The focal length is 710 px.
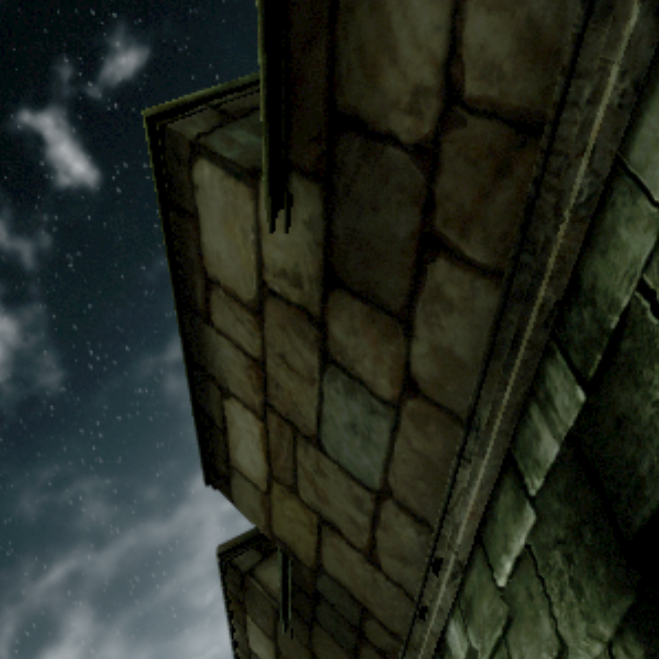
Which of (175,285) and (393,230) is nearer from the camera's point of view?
(393,230)

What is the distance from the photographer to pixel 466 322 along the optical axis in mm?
2350

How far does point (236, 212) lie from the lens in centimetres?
299

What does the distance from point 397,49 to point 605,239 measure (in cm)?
85

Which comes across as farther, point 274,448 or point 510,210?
point 274,448

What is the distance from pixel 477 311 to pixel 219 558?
160 inches

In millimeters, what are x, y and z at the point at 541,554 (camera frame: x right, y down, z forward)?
(553, 614, 1935)

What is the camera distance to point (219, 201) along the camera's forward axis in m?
3.06

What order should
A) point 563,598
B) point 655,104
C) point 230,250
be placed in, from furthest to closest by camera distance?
1. point 230,250
2. point 563,598
3. point 655,104

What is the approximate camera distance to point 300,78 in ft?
7.82

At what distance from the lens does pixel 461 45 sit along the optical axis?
6.37ft

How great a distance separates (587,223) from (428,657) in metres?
2.25

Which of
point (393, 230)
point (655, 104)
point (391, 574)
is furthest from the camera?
point (391, 574)

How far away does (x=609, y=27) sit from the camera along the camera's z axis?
64.6 inches

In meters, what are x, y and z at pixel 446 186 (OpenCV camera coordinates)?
(0.31, -0.38, 2.16)

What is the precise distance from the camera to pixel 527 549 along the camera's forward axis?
202 centimetres

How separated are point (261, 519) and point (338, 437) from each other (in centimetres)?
146

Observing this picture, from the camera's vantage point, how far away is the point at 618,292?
4.95 ft

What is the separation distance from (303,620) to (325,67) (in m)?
3.80

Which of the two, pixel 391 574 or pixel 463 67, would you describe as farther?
pixel 391 574

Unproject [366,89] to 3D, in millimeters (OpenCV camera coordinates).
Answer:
(82, -666, 2212)

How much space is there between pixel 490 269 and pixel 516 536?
77 cm

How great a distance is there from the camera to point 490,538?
2260 millimetres
